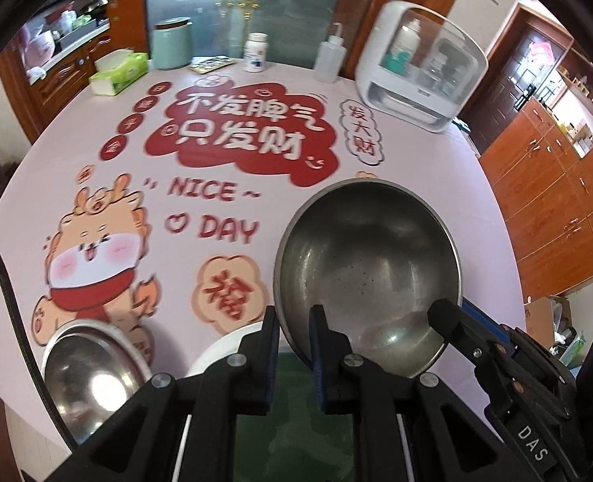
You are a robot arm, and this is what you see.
Prompt: Please report the distance between the lens and point column 212, row 314. Give it in inches. No need to be exact.
Response: 10

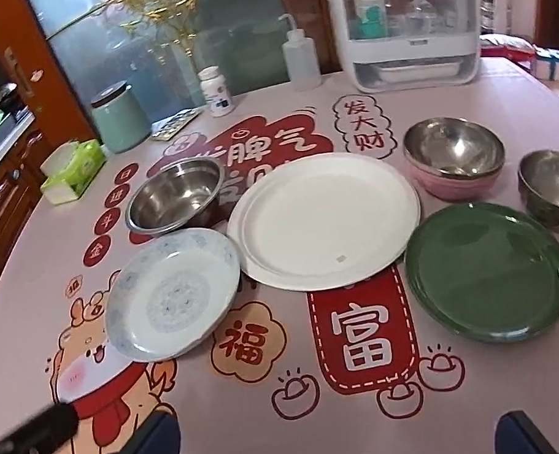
Prompt: Please report the distance between the lens and point column 201, row 421. Give it in inches. No need to be exact.
Response: 12

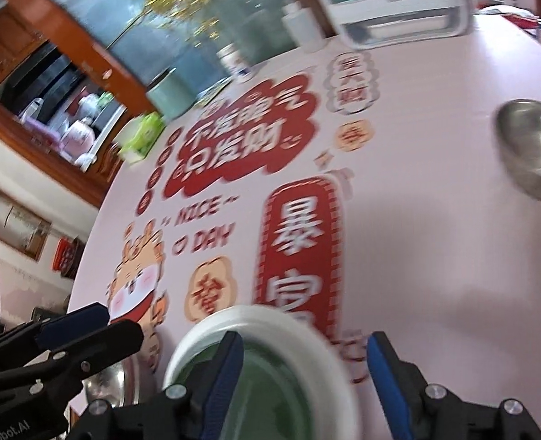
Prompt: Please report the distance between the lens and point column 465, row 221. Give it in inches. No need to be exact.
Response: 8

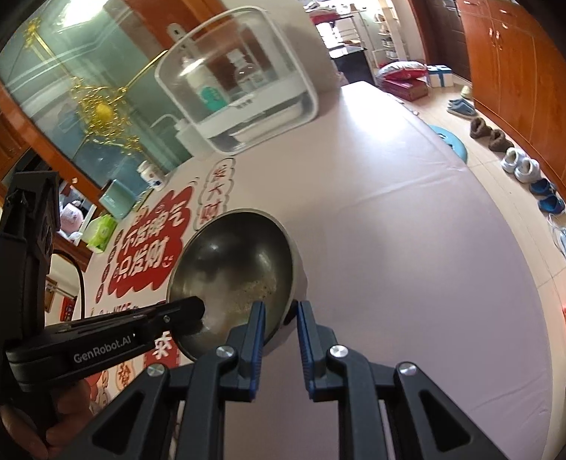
Prompt: Please report the distance between the lens and point column 159, row 90. Give it in inches. No need to be exact.
Response: 20

